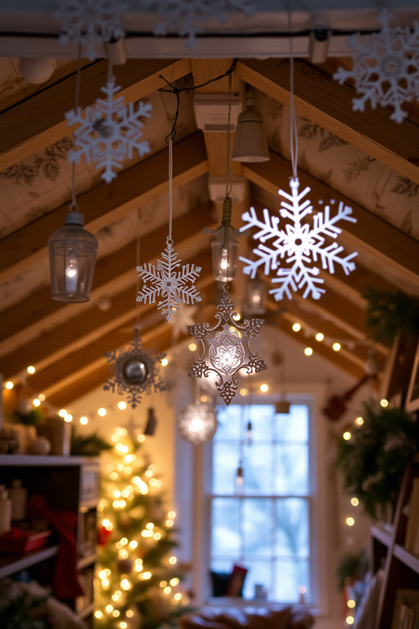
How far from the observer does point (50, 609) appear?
11.0 ft

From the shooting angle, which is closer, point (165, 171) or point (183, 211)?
point (165, 171)

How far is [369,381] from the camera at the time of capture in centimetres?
537

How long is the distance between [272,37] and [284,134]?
5.44 feet

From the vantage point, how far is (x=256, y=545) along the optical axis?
233 inches

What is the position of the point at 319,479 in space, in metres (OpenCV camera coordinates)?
(1.11, 1.65, 5.96)

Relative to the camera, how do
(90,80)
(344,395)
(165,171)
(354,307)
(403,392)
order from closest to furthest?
(90,80)
(165,171)
(403,392)
(354,307)
(344,395)

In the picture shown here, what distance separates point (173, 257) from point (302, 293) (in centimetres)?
266

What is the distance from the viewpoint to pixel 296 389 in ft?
20.0

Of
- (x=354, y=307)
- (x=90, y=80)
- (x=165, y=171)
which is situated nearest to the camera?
(x=90, y=80)

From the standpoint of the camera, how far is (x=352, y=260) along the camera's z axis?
3.55 metres

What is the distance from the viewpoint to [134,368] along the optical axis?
285 cm

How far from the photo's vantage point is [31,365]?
405cm

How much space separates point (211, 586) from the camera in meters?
5.80

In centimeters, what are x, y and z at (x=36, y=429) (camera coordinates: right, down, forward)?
(-118, 78, 404)

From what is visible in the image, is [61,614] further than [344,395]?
No

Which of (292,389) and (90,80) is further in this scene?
(292,389)

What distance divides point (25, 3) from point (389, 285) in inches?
112

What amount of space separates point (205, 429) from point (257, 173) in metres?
1.48

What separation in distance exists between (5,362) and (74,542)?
4.18 ft

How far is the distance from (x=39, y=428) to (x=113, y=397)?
5.99 feet

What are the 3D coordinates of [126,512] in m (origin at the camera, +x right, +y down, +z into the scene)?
(-0.76, 1.81, 5.42)

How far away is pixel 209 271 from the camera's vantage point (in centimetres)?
492
